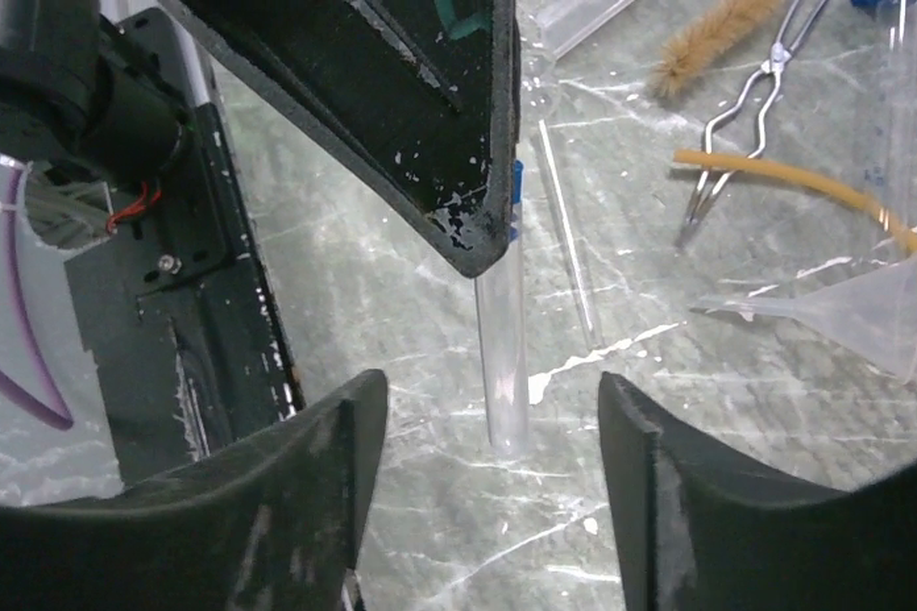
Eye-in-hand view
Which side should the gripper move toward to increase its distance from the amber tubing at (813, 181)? Left
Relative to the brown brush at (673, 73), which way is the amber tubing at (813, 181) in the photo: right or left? Right
